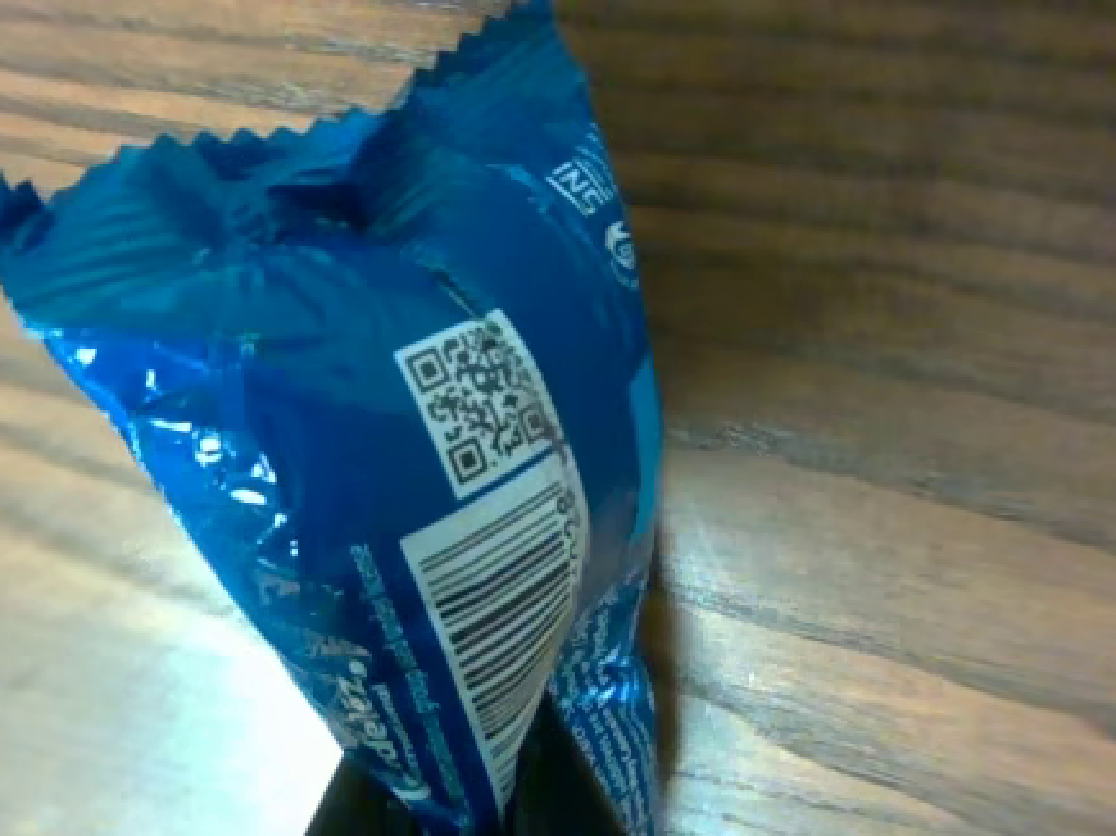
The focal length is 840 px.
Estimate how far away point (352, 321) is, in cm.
6.2
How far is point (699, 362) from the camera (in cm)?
11.2
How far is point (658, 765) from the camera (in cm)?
13.0
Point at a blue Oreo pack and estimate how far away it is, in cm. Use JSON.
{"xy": [332, 303], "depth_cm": 6.2}
